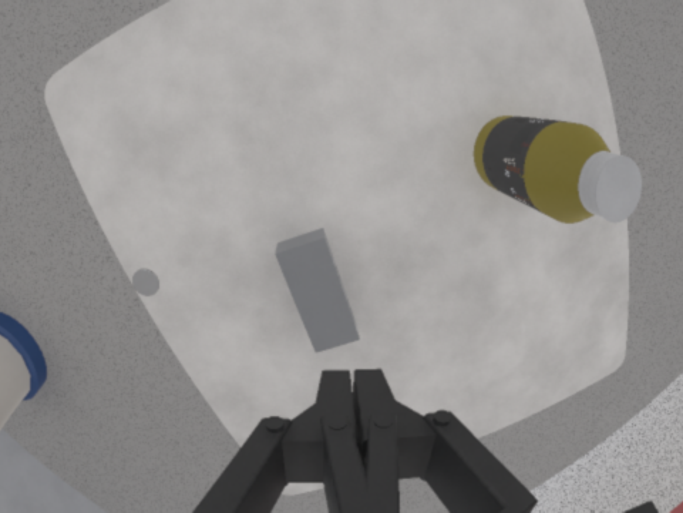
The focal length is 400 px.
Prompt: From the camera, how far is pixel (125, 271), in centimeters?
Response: About 25.6 centimeters

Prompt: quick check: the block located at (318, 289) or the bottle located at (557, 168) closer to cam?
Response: The bottle

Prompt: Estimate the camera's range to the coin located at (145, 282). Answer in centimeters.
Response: About 25.8 centimeters

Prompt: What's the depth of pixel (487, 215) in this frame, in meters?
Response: About 0.264 meters

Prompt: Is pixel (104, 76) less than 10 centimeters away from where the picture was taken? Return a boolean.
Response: False

